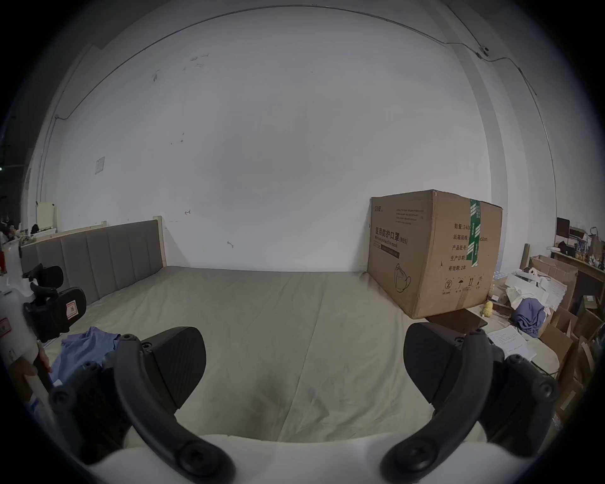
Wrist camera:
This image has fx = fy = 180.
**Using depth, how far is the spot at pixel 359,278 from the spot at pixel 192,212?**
~1194 mm

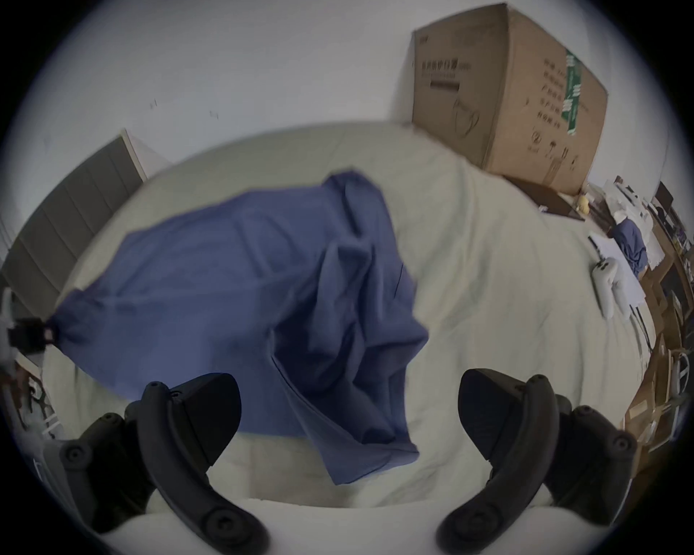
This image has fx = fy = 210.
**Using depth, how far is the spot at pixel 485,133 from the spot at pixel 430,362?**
~545 mm

